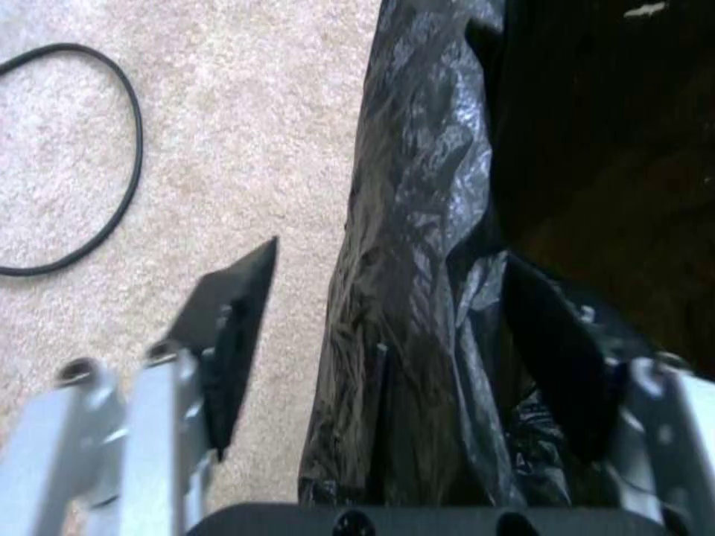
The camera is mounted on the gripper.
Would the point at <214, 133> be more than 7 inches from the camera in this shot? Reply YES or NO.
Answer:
YES.
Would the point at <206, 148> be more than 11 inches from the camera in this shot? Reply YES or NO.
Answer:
YES.
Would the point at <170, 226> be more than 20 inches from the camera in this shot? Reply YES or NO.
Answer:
NO.
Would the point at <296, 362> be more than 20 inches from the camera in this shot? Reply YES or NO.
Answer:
NO.
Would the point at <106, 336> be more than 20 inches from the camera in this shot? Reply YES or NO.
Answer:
NO.
